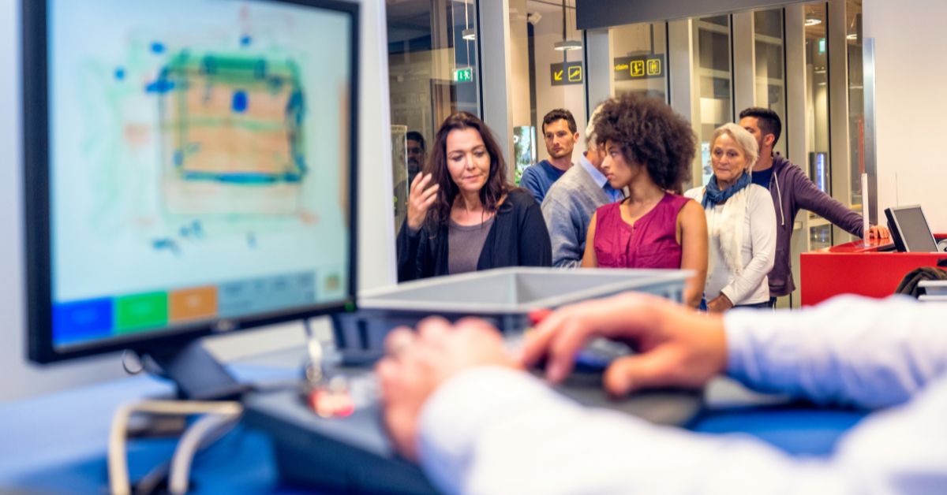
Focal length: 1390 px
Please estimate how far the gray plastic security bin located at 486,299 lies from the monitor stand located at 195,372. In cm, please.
53.8 centimetres.

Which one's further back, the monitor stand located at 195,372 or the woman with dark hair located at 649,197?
The woman with dark hair.

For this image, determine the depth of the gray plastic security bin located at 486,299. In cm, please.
241.2 centimetres.

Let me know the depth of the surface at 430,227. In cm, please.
436.4 centimetres.

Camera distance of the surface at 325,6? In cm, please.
219.6 centimetres.

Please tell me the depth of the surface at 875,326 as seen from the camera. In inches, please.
77.7 inches.

